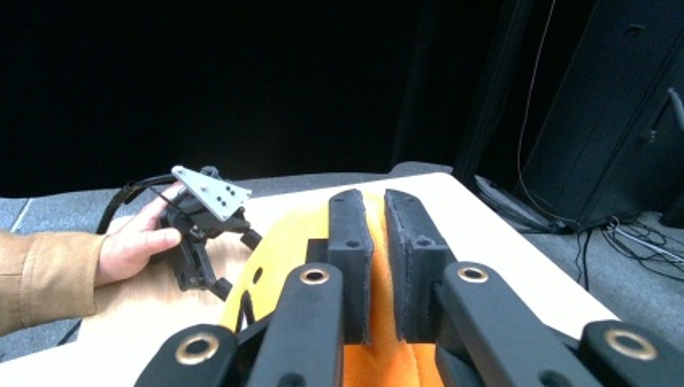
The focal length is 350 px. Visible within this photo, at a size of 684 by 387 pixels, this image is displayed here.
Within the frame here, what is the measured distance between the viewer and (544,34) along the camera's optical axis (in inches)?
54.57

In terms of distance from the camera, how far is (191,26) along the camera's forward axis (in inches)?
48.88

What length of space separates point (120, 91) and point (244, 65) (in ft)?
1.570

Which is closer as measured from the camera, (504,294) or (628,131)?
(504,294)

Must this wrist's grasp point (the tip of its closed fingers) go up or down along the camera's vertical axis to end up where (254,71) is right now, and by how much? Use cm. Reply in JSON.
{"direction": "up", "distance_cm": 48.4}

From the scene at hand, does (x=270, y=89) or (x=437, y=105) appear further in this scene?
(x=437, y=105)

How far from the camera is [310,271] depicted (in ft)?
0.234

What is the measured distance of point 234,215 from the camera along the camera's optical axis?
0.448 m

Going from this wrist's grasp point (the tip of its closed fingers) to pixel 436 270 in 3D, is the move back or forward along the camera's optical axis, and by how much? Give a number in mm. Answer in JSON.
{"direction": "back", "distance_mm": 35}

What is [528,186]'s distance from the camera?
1674 mm

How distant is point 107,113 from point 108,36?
11.73 inches

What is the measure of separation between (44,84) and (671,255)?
2657 mm

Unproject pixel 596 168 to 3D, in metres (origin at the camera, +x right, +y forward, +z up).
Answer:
(1.026, 1.402, 0.100)

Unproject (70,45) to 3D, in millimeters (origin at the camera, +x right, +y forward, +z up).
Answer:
(-948, 1216, 515)

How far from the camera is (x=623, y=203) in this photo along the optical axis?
5.202 ft

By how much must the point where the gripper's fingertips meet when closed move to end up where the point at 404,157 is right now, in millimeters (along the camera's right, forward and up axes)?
(310, 1674, 190)

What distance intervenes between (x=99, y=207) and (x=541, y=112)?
6.618 ft

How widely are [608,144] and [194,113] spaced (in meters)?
1.638

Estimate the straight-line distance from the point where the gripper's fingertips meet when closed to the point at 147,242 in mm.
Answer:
320

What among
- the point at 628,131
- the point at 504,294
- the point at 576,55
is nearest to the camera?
the point at 504,294

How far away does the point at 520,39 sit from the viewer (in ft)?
4.610

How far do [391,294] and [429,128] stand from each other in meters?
1.730

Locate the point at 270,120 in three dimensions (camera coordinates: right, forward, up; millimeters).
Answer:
(-306, 1509, 315)

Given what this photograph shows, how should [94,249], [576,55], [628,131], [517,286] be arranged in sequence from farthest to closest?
[576,55], [628,131], [517,286], [94,249]

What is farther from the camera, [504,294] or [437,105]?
[437,105]

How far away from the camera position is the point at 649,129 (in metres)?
1.286

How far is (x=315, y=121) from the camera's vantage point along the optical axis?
156.1 cm
